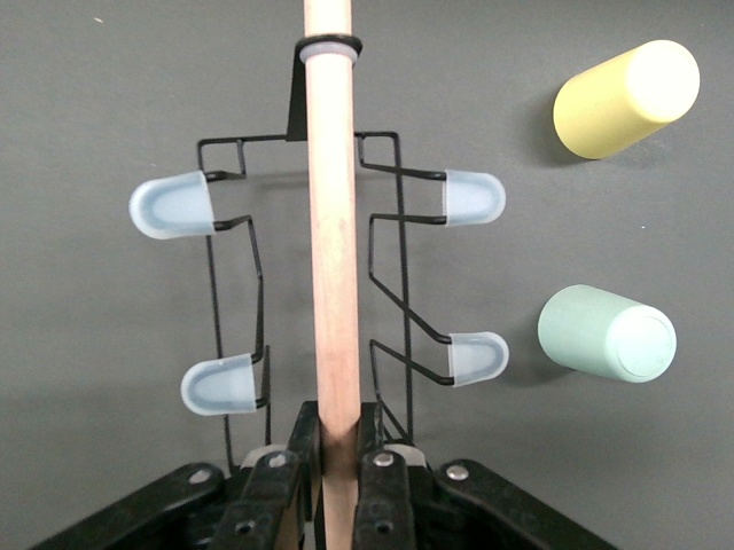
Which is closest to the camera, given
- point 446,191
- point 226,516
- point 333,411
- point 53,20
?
point 226,516

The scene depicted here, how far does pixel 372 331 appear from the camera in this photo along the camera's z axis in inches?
14.89

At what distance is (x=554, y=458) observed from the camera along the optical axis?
1.336ft

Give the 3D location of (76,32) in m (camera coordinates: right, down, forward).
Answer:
(-0.222, -0.187, 0.333)

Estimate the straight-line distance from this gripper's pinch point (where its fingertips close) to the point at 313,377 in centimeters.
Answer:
21.2

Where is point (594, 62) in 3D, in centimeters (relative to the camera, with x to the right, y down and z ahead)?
(19.9, -19.4, 39.2)

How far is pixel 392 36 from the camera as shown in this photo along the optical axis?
0.368 metres

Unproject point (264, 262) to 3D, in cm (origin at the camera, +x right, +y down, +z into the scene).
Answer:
(-8.6, -1.4, 36.2)

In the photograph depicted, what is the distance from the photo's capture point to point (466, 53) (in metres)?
0.377

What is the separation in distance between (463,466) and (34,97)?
39.8 cm

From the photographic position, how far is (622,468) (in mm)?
417

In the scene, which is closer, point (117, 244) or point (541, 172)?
point (117, 244)

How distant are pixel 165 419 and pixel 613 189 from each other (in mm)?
434

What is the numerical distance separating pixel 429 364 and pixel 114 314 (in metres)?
0.259

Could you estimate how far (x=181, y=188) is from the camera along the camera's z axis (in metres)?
0.150

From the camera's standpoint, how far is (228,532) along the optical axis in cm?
8.5

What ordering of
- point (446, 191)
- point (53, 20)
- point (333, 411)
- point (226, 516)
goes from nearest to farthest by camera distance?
1. point (226, 516)
2. point (333, 411)
3. point (446, 191)
4. point (53, 20)

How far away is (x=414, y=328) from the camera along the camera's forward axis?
1.253 ft

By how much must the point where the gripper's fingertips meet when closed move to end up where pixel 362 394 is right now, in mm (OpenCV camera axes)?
(4, 36, 216)

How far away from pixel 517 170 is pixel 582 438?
0.832ft

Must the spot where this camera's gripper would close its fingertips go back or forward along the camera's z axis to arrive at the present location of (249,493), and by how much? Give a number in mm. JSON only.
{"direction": "back", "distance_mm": 63}

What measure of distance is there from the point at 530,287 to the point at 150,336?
1.057 feet

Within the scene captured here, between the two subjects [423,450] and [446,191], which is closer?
[446,191]

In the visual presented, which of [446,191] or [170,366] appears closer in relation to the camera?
[446,191]

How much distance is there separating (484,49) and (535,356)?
0.273 metres

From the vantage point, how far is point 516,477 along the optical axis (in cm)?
40.4

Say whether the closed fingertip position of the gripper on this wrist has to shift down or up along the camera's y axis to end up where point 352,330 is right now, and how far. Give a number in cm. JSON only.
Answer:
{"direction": "up", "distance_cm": 4.6}
